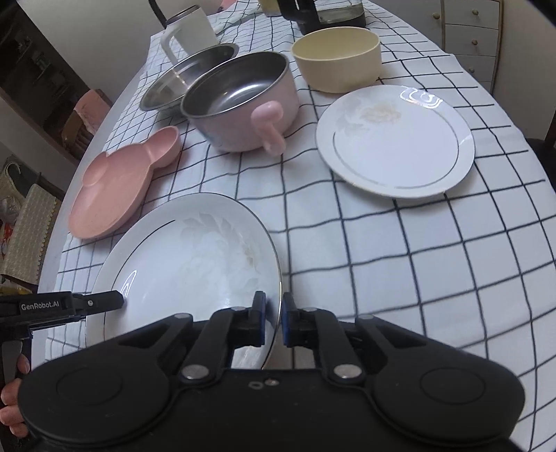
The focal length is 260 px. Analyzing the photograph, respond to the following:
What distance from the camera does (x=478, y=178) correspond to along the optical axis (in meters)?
0.172

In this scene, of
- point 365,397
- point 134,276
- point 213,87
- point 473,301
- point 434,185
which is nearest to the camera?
point 365,397

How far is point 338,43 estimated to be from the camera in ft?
0.886

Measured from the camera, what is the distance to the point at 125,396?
0.041m

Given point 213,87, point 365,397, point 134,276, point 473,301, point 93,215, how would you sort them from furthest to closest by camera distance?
point 93,215
point 213,87
point 134,276
point 473,301
point 365,397

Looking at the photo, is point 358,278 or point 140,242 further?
point 140,242

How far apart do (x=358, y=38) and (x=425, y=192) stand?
0.767ft

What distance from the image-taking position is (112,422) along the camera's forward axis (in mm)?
33

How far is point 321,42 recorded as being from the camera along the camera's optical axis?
0.273m

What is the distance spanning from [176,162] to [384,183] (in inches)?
10.10

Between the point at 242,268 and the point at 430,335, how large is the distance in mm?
139

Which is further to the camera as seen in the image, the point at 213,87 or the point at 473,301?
the point at 213,87

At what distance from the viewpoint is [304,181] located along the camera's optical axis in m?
0.230

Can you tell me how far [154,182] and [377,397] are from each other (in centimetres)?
34.2

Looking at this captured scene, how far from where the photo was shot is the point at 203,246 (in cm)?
19.6

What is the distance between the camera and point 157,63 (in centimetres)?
57.3

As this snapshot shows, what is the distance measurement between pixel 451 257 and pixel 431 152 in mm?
101

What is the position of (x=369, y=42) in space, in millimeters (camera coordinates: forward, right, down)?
(239, 119, -242)

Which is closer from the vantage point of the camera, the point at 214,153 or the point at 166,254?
the point at 166,254

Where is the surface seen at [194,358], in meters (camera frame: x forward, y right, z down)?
(0.061, -0.021, 0.032)

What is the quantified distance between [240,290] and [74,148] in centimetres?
105.0

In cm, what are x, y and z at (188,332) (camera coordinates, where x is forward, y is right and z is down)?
(8.2, -3.0, 3.3)

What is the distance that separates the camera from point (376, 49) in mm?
216
